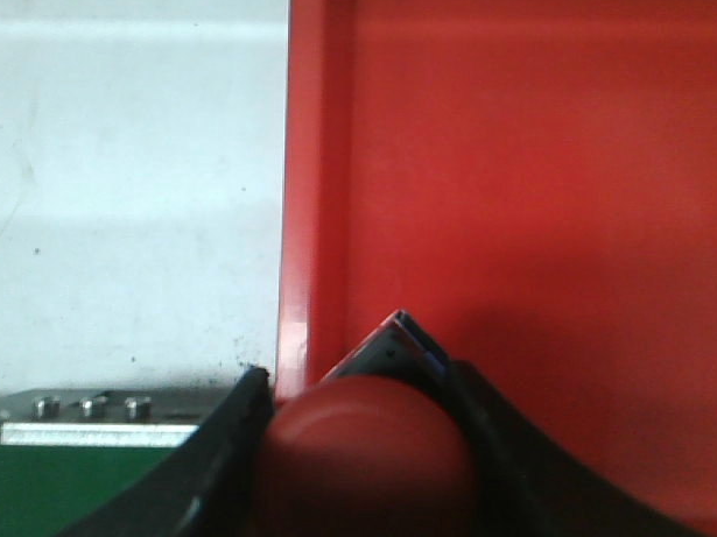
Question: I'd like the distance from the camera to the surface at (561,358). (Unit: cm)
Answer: Depth: 23.4 cm.

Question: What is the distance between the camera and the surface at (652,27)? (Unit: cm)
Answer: Roughly 24.4 cm.

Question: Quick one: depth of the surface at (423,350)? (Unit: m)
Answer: Around 0.134 m.

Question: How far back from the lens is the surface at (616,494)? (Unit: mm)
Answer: Roughly 71 mm from the viewpoint.

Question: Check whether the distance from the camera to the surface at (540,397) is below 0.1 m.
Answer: No.

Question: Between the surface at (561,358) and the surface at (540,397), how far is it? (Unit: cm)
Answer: Best guess: 1.8 cm.

